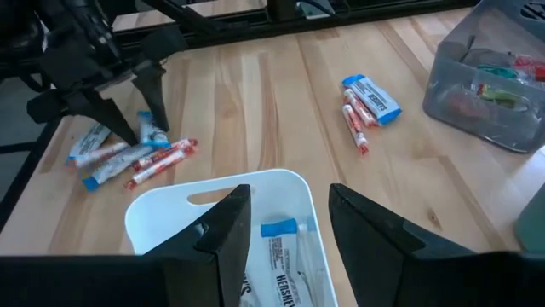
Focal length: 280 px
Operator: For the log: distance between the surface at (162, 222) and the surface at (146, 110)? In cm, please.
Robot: 22.4 cm.
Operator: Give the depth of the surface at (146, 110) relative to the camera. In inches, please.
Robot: 15.7 in.
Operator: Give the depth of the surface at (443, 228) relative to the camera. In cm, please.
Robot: 25.1 cm.
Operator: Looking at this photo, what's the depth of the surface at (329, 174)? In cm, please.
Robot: 30.0 cm.
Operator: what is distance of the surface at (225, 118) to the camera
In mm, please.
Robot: 370 mm.
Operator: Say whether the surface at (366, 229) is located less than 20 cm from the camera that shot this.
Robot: Yes.
